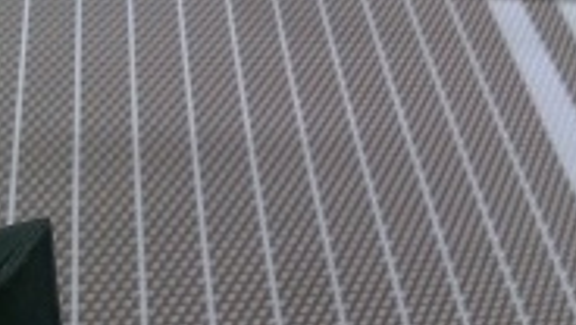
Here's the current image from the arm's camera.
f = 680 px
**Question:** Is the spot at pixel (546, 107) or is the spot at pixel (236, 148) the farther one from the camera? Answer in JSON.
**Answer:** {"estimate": "spot at pixel (546, 107)"}

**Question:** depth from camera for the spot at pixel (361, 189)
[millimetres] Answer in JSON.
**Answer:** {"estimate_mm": 152}

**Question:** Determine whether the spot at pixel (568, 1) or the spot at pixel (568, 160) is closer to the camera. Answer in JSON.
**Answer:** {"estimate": "spot at pixel (568, 160)"}

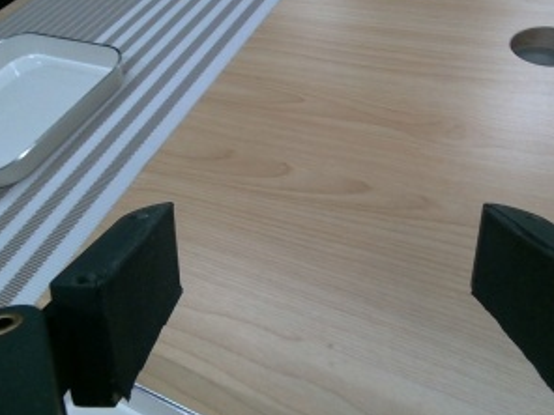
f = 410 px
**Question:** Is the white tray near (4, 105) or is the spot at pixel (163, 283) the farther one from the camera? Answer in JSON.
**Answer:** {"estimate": "white tray near (4, 105)"}

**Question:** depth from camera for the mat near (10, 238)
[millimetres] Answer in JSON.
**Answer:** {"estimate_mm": 253}

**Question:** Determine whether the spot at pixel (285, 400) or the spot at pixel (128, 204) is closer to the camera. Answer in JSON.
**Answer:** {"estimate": "spot at pixel (285, 400)"}

